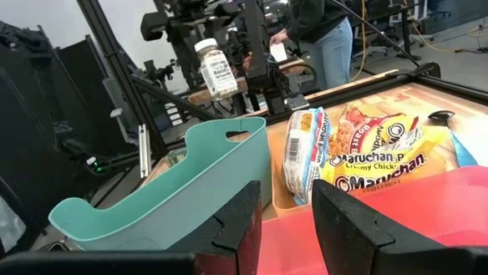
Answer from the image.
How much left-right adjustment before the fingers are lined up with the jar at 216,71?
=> Approximately 10.6 centimetres to the left.
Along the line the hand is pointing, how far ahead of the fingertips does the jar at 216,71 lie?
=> About 42.8 centimetres along the axis.
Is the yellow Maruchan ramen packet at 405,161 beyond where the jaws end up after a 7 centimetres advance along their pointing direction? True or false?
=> True
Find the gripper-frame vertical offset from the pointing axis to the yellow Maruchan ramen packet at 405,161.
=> Move 4.6 centimetres down.
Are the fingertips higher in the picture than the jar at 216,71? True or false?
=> False.
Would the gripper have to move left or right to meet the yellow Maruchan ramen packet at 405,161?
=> I'd say right.
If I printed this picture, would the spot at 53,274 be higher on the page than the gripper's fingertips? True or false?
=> False.
